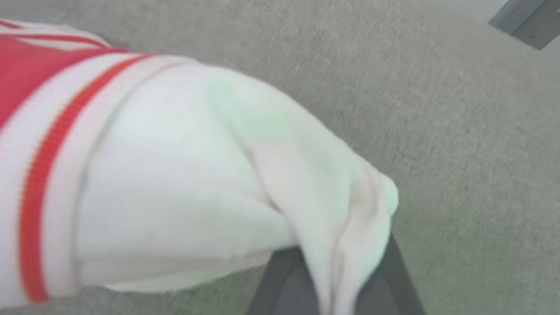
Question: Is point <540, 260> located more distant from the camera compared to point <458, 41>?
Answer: no

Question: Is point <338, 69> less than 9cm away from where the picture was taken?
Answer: no

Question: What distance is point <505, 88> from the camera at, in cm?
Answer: Looks like 23.9cm.

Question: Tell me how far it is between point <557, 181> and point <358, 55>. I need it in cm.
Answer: The distance is about 13.5cm.

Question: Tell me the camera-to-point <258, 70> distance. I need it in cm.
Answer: 20.6cm, roughly.

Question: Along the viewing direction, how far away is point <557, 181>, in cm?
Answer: Estimated at 22.5cm.

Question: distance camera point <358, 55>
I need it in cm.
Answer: Its depth is about 22.2cm.

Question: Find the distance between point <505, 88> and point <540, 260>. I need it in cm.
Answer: Close to 9.9cm.

